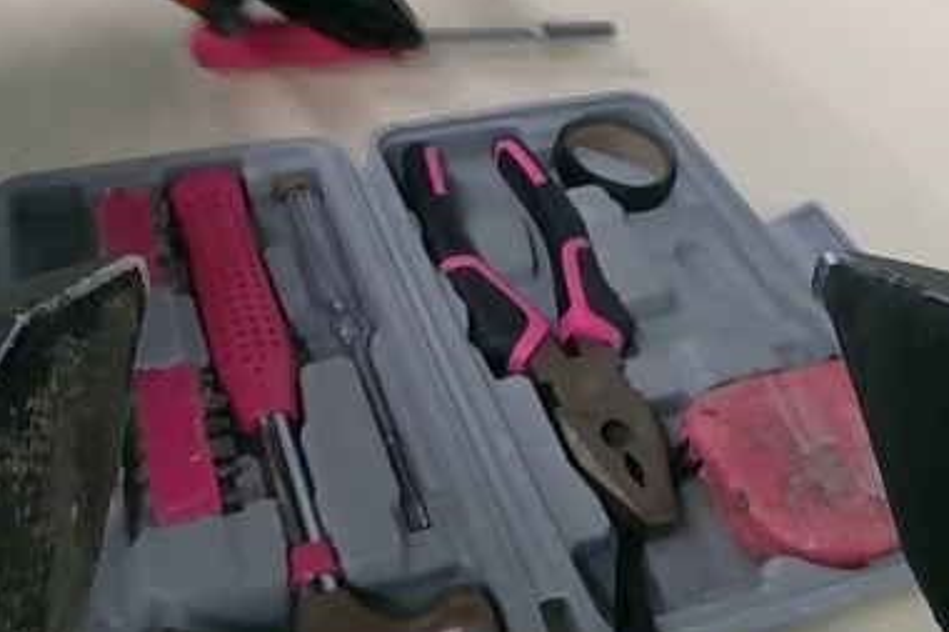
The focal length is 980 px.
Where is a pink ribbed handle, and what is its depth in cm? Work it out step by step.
Location: (248, 338)
Endpoints: (199, 308), (272, 288)
Apparent size = √((272 - 199)² + (308 - 288)²) = 76 px
True size ≈ 2.1 cm
Distance = focal length · true size / apparent size = 980 · 2.1 / 76 = 27.1 cm
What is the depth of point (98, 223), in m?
0.30
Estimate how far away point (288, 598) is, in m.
0.23
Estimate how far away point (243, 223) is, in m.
0.31
